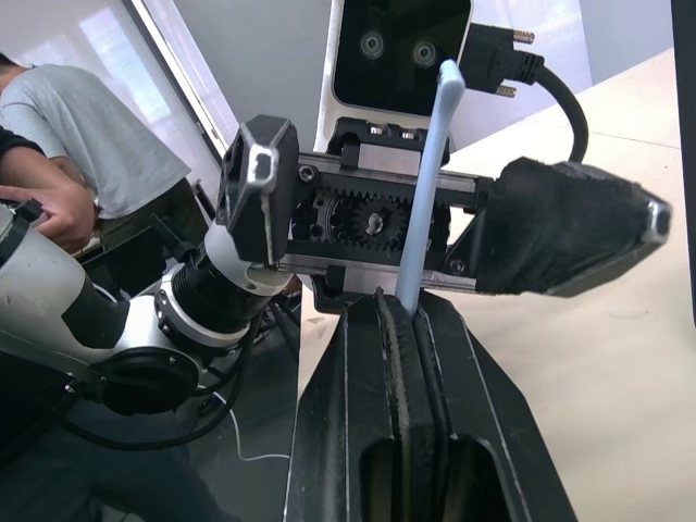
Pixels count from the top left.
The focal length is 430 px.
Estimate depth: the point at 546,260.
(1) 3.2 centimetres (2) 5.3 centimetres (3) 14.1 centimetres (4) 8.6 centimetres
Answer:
(4)
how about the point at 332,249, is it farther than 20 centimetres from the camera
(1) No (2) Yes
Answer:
(1)
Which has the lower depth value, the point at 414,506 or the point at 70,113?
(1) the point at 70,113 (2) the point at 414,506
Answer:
(2)
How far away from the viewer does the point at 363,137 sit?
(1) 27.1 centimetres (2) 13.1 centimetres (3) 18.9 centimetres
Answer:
(2)
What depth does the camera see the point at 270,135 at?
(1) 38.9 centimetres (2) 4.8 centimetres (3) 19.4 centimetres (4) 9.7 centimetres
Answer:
(4)
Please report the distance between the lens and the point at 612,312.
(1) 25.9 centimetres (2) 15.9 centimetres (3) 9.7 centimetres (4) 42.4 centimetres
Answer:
(1)
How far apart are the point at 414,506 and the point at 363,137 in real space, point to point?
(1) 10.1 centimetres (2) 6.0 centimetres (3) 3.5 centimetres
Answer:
(1)
